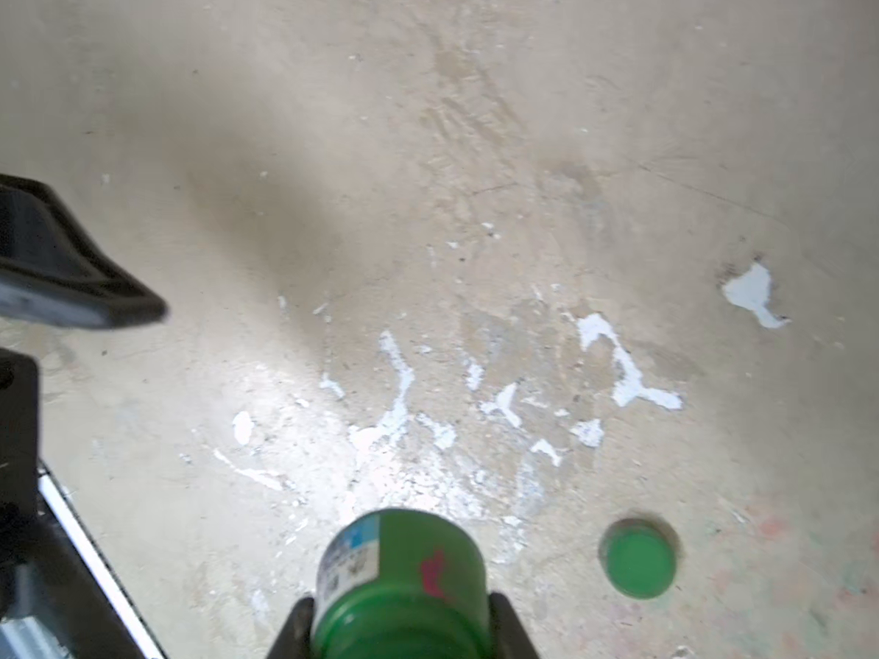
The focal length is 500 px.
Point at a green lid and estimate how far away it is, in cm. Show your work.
Pixel: (640, 556)
Edge pixels: (603, 559), (676, 559)
Apparent size = 676 - 603 = 73 px
Actual size ≈ 3.4 cm
Depth = focal length * actual size / apparent size = 500 * 3.4 / 73 = 23.3 cm
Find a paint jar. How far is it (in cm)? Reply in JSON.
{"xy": [400, 645], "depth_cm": 6.8}
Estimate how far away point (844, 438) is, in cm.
23.2
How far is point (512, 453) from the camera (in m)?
0.262
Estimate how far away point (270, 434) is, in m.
0.289
